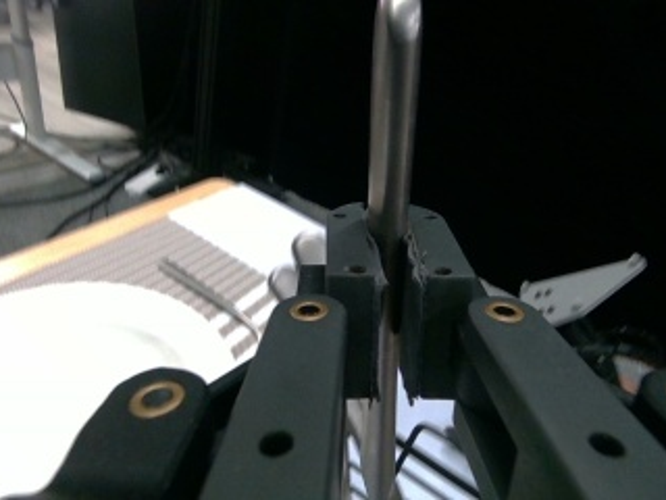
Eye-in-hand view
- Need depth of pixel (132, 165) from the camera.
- Approximately 193.8 cm
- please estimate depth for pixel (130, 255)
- Approximately 45.1 cm
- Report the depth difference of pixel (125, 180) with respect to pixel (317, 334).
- Approximately 176.9 cm
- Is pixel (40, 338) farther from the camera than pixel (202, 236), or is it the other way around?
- Pixel (202, 236)
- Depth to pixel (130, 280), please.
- Approximately 42.3 cm
